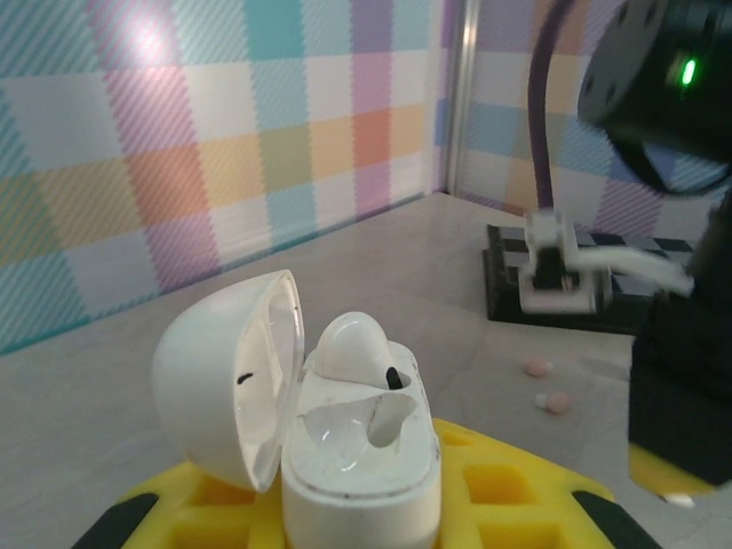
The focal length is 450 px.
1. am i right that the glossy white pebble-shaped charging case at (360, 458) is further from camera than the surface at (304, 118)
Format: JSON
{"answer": false}
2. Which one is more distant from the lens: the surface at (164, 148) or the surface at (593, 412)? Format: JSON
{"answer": "surface at (164, 148)"}
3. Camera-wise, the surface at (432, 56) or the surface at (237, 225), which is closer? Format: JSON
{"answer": "surface at (237, 225)"}
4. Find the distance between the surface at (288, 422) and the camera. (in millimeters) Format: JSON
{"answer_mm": 66}
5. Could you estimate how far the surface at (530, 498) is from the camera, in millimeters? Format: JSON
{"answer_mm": 62}
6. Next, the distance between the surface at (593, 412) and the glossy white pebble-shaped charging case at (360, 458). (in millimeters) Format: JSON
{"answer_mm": 397}
